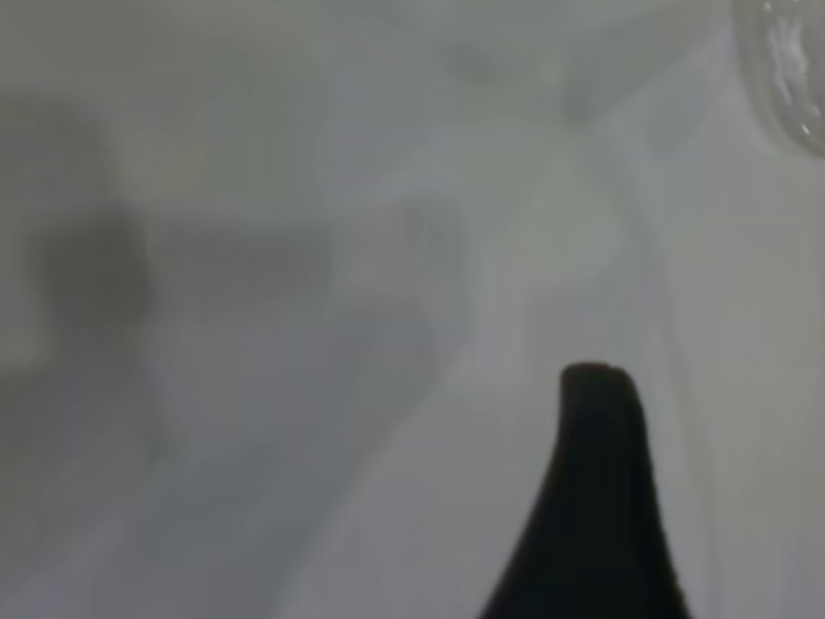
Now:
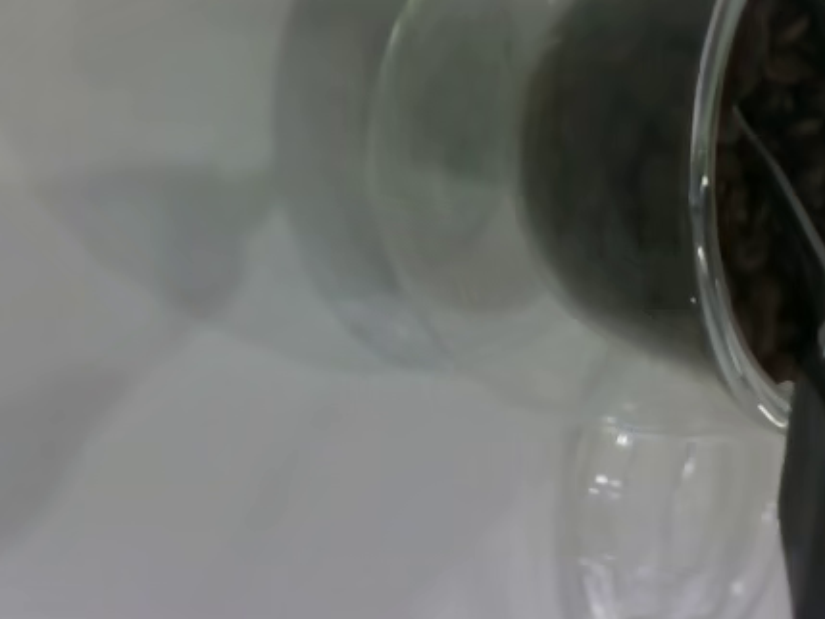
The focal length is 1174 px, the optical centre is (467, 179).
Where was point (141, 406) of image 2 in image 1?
out of view
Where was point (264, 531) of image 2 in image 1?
out of view
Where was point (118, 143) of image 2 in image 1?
out of view
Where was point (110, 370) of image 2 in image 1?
out of view
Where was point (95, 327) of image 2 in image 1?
out of view
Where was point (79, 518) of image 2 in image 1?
out of view
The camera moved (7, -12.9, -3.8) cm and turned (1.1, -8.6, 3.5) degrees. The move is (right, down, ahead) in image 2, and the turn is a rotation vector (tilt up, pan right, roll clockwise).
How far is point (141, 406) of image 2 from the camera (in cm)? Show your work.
In image 1: out of view, so can't triangulate
Depth ≈ 19.4 cm
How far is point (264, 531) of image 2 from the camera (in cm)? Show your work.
In image 1: out of view, so can't triangulate
Depth ≈ 21.3 cm
